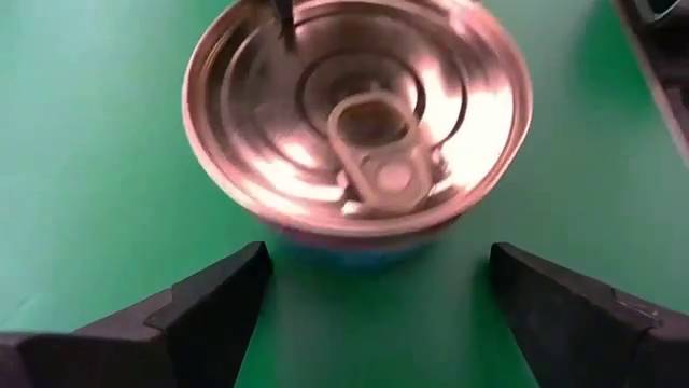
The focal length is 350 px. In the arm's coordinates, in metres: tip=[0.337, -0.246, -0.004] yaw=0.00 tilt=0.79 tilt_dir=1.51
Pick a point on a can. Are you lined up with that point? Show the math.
Can: pixel (355, 119)
Spot straight below the gripper: (379, 258)
Gap right in the picture ≈ -0.010 m
Gap up in the picture ≈ 0.025 m
Picture right, in the arm's axes = (cos(yaw), sin(yaw)) = (cos(0.00), sin(0.00)) = (1.000, 0.000)
Picture up, in the arm's axes = (-sin(yaw), cos(yaw)) = (0.000, 1.000)
Move = gap right · picture right + gap up · picture up = -0.010 · (1.000, 0.000) + 0.025 · (0.000, 1.000) = (-0.010, 0.025) m
Target = tip + move = (0.337, -0.246) + (-0.010, 0.025) = (0.327, -0.221) m
Distance to move = √((-0.010)² + 0.025²) = 0.027 m
Lined up (within 0.02 m)? 0.027 ≥ 0.02, so no
